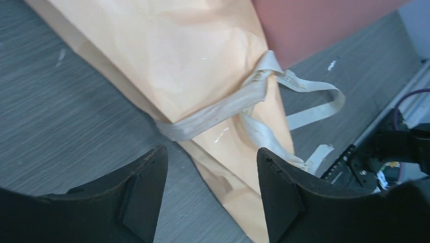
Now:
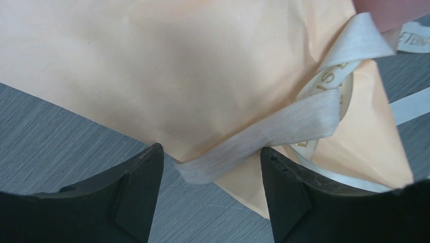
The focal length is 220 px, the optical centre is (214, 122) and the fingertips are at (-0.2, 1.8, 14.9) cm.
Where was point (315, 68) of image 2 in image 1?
[250, 72]
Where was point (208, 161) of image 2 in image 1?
[193, 121]
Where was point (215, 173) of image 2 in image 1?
[196, 131]
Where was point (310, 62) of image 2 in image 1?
[248, 69]
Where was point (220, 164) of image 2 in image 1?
[201, 124]
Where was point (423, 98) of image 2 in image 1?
[298, 118]
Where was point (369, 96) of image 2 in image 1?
[273, 92]
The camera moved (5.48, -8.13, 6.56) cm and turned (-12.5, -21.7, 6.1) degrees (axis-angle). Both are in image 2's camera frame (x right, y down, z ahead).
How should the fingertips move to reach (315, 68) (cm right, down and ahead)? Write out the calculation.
In image 1: (250, 72)
Lens distortion: small
Without the rotation = (250, 72) rotated by (12.5, 21.7, -6.1) degrees = (344, -5)
Parallax in y = -5 − 68 = -73 px
Pixels from centre = -5 − 122 = -127 px
Depth = (focal length × move down − pixels from centre × move ahead) ÷ parallax = (220 × (-8.13) − (-127) × 6.56) ÷ (-73) = (-1788.6 − (-833.12)) ÷ (-73) = -955.48 ÷ (-73) = 13.1 cm
Right of the camera = (x − centre x) × depth ÷ focal length = (315 − 214) × 13.1 ÷ 220 = 6.0 cm
Down from the camera = (y − centre y) × depth ÷ focal length = (68 − 122) × 13.1 ÷ 220 = -3.2 cm
Offset = (right, down, depth) − fingertips = (6.0, -3.2, 13.1) − (-0.2, 1.8, 14.9) = (6.2, -5.0, -1.8) cm
If I closed now, would that point be between the fingertips? no
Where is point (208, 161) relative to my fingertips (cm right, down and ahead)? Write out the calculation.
In image 1: (193, 121)
Lens distortion: small
Without the rotation = (193, 121) rotated by (12.5, 21.7, -6.1) degrees = (276, 68)
Parallax in y = 68 − 161 = -93 px
Pixels from centre = 68 − 122 = -54 px
Depth = (focal length × move down − pixels from centre × move ahead) ÷ parallax = (220 × (-8.13) − (-54) × 6.56) ÷ (-93) = (-1788.6 − (-354.24)) ÷ (-93) = -1434.36 ÷ (-93) = 15.4 cm
Right of the camera = (x − centre x) × depth ÷ focal length = (208 − 214) × 15.4 ÷ 220 = -0.4 cm
Down from the camera = (y − centre y) × depth ÷ focal length = (161 − 122) × 15.4 ÷ 220 = 2.7 cm
Offset = (right, down, depth) − fingertips = (-0.4, 2.7, 15.4) − (-0.2, 1.8, 14.9) = (-0.2, 0.9, 0.5) cm
If I closed now, would that point be between the fingertips? maybe
